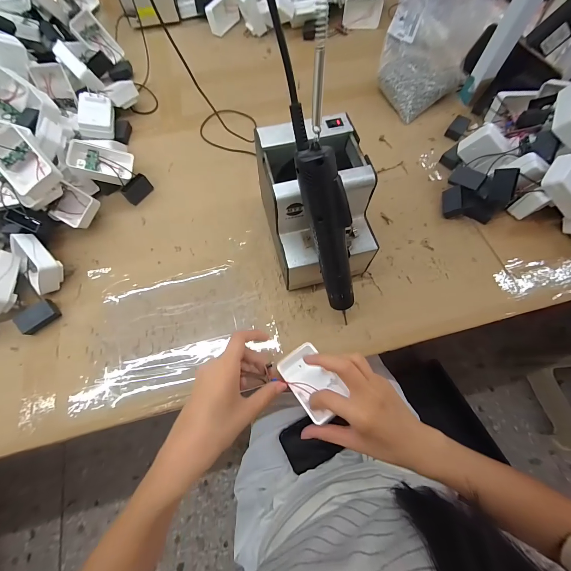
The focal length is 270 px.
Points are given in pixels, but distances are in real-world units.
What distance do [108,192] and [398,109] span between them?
582mm

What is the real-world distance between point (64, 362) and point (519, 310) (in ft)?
2.118

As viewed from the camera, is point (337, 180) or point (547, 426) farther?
point (547, 426)

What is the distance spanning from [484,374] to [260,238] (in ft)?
3.897

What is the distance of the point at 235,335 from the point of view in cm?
29.6

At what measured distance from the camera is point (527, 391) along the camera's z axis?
1020mm

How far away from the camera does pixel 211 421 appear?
0.251 metres

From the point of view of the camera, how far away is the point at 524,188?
1.428 feet

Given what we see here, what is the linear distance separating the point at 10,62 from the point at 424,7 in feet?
2.436

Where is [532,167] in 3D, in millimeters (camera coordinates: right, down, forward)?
(361, -172, 401)

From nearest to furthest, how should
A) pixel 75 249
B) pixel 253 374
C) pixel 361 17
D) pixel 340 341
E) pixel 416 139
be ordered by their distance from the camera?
pixel 253 374
pixel 340 341
pixel 75 249
pixel 416 139
pixel 361 17

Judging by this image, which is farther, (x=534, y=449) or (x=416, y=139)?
(x=534, y=449)

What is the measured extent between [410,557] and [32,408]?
45.9 cm

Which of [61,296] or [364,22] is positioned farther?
[364,22]

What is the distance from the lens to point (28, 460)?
0.944 meters

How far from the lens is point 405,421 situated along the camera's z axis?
290 millimetres

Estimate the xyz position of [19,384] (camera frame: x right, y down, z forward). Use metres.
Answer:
(-0.362, 0.134, 0.373)

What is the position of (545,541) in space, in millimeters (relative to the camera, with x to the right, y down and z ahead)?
(254, 251, 269)

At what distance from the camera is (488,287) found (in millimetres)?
416

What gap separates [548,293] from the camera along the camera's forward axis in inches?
16.00

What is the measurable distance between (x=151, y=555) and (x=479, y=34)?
935mm

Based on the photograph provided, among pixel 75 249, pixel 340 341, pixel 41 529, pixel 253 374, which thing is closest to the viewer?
pixel 253 374

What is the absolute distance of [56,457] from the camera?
96.4 cm
